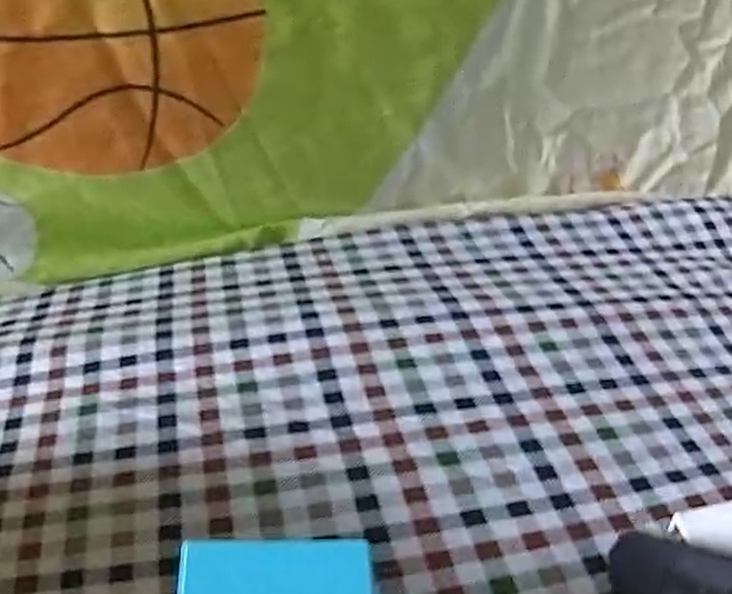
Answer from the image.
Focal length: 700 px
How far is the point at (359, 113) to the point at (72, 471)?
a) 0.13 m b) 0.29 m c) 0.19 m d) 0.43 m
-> c
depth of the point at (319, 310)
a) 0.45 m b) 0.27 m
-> b
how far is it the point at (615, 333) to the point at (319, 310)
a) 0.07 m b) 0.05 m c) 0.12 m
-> c
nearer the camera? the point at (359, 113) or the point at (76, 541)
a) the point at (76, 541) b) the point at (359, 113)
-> a
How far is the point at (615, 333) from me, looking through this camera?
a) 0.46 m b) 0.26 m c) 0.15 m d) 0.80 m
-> b
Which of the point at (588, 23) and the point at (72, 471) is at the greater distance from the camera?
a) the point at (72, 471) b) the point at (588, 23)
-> b
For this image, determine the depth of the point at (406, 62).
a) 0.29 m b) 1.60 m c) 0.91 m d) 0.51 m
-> a
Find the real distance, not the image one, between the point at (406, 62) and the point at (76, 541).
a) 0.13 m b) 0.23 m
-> b
